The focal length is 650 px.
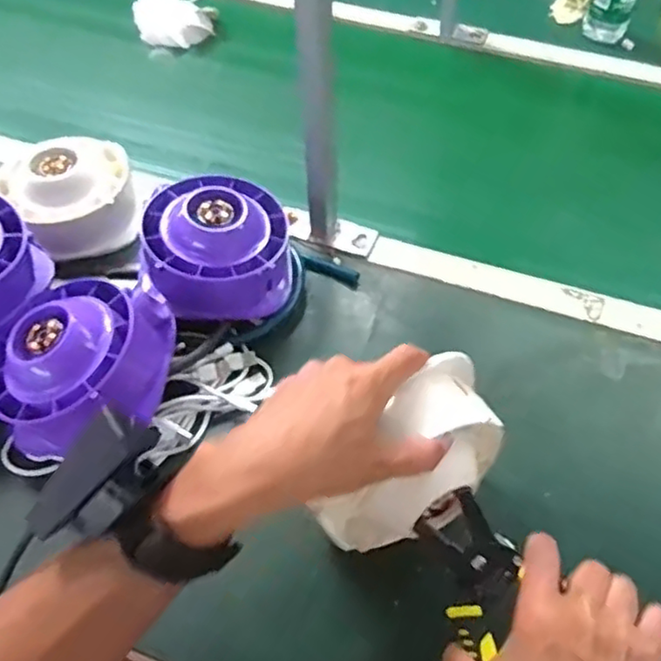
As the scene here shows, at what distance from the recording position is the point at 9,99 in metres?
1.104

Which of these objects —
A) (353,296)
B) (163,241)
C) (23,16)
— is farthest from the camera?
(23,16)

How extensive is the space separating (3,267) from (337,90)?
373 mm

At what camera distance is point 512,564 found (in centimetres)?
39.7

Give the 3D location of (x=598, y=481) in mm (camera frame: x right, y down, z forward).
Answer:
(218, 123, 511)

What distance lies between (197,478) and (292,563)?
0.174 meters

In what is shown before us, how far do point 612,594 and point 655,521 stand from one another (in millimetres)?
158

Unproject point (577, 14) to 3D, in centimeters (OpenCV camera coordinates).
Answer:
(35.5, -45.3, 90.6)

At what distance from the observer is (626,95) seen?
3.262ft

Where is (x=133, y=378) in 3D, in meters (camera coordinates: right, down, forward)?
(-0.151, 0.038, 0.510)

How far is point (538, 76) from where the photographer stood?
1.033 m

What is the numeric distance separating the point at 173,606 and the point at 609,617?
28.8cm

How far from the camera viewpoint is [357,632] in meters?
0.454

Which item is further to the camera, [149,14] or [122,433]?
[149,14]

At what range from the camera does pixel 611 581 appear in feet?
1.219

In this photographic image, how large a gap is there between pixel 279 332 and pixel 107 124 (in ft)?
1.839

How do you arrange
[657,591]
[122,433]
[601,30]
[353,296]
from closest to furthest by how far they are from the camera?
1. [122,433]
2. [657,591]
3. [353,296]
4. [601,30]

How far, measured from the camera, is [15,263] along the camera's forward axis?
21.32 inches

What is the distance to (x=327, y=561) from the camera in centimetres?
47.6

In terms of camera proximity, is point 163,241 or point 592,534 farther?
point 163,241

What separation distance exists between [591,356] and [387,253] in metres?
0.223

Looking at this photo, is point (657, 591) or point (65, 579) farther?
point (657, 591)

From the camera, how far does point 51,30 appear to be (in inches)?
40.56
